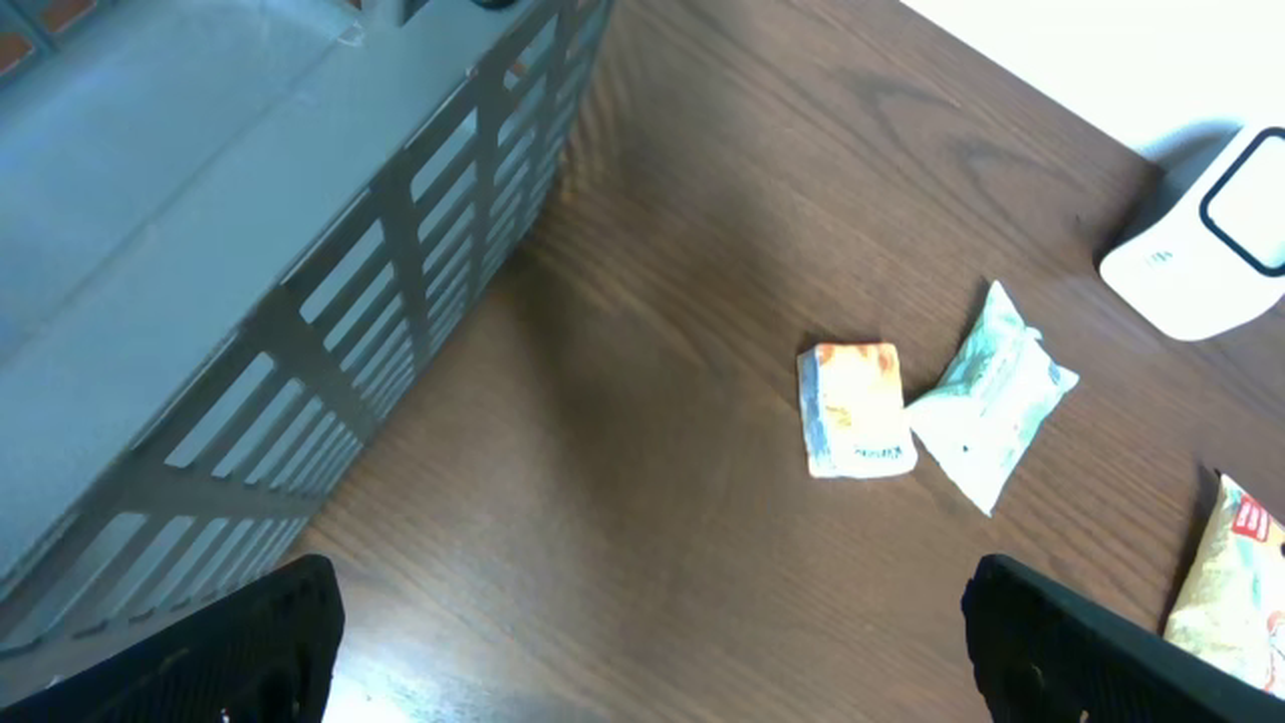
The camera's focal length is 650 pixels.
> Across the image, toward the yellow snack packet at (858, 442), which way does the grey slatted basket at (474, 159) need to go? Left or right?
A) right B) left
A
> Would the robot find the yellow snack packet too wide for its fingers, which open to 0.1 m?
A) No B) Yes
A
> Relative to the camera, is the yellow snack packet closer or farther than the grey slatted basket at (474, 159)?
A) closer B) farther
B
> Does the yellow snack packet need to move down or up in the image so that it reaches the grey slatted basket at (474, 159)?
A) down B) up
B
